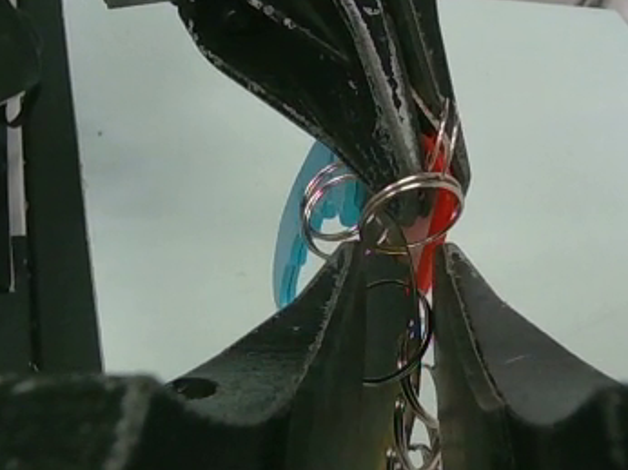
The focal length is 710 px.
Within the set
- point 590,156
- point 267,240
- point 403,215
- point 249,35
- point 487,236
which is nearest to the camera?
point 403,215

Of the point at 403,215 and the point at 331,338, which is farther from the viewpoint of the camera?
the point at 403,215

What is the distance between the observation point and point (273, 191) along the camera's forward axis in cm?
56.2

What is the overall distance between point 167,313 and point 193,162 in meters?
0.133

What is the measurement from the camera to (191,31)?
0.185 m

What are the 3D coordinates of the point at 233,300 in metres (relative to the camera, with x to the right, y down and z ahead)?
(-0.053, 0.043, 0.497)

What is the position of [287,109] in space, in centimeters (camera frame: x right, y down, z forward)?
(-0.6, -3.1, 17.4)

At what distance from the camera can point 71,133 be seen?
550 mm

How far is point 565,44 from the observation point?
2.687 ft

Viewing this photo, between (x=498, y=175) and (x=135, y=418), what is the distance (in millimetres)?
635

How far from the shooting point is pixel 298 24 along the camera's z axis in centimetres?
16.4

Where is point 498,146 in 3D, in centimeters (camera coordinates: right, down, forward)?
(17.8, -8.6, 66.8)

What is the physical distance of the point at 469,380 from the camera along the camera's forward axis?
0.080 m

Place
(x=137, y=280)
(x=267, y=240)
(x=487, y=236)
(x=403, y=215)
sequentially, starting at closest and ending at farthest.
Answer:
(x=403, y=215) < (x=137, y=280) < (x=267, y=240) < (x=487, y=236)

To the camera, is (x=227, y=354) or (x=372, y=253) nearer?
(x=227, y=354)

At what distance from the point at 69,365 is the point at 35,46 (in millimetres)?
188

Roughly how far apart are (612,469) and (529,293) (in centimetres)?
55.8

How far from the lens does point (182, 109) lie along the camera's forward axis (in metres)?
0.591

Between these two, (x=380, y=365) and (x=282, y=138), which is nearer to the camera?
(x=380, y=365)

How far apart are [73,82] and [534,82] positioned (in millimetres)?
466

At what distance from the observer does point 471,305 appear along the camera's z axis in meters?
0.104

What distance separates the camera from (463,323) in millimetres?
97
